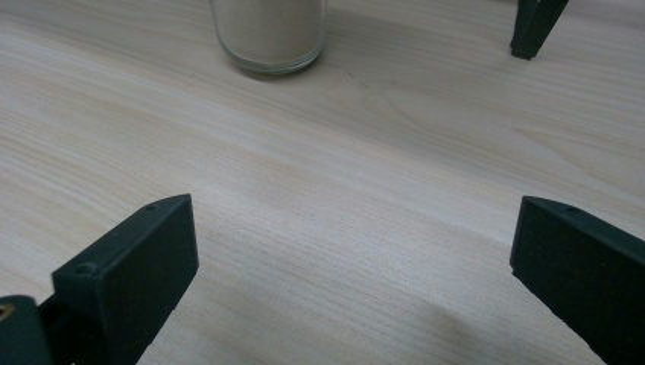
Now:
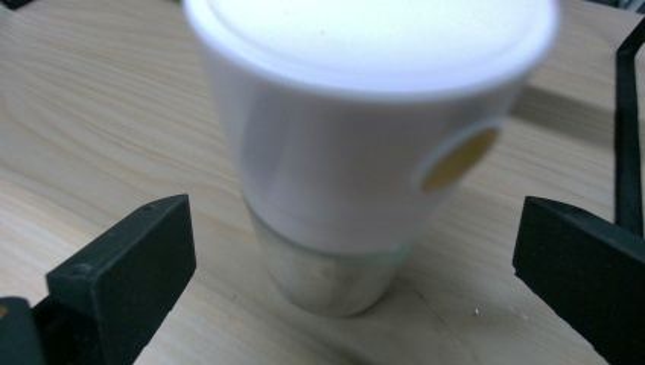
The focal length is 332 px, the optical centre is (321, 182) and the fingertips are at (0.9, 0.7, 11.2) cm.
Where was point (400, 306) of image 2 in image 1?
[331, 79]
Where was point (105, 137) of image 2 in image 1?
out of view
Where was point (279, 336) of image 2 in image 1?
[232, 94]
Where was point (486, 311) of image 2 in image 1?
[401, 81]
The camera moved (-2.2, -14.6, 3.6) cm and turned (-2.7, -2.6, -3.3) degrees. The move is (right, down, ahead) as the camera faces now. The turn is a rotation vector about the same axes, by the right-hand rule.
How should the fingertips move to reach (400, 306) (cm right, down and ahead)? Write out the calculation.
Same point in image 1: (331, 79)
Lens distortion: small
With the camera's turn undone = (331, 79) rotated by (2.7, 2.6, 3.3) degrees = (353, 62)
Parallax in y = 62 - 306 = -244 px
Pixels from centre = 62 - 182 = -120 px
Depth = (focal length * move down - pixels from centre * move ahead) / parallax = (332 * (-14.6) - (-120) * 3.6) / (-244) = (-4847.2 - (-432)) / (-244) = -4415.2 / (-244) = 18.1 cm
Right of the camera = (x - centre x) * depth / focal length = (400 - 321) * 18.1 / 332 = 4.3 cm
Down from the camera = (y - centre y) * depth / focal length = (306 - 182) * 18.1 / 332 = 6.8 cm
From the fingertips = (right, down, depth) - fingertips = (4.3, 6.8, 18.1) - (0.9, 0.7, 11.2) = (3.4, 6.1, 6.9) cm
Between the fingers? no
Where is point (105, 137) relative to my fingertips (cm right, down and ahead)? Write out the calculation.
Same point in image 1: out of view, so can't triangulate
Depth: about 22.0 cm
Right of the camera: about -14.5 cm
Down from the camera: about -3.0 cm
From the fingertips = (right, down, depth) - fingertips = (-14.5, -3.0, 22.0) - (0.9, 0.7, 11.2) = (-15.4, -3.7, 10.8) cm
Between the fingers? no
